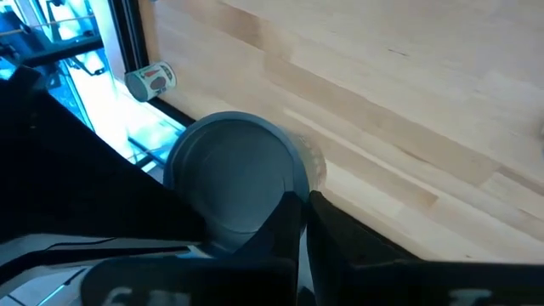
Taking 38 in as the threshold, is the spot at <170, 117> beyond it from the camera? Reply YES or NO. NO.
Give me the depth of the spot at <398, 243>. 20.1 in.
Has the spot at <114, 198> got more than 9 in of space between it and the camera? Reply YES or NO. NO.
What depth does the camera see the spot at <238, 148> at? 4.8 in.
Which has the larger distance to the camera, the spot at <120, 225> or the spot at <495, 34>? The spot at <495, 34>.
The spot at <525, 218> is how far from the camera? 14.0 in.
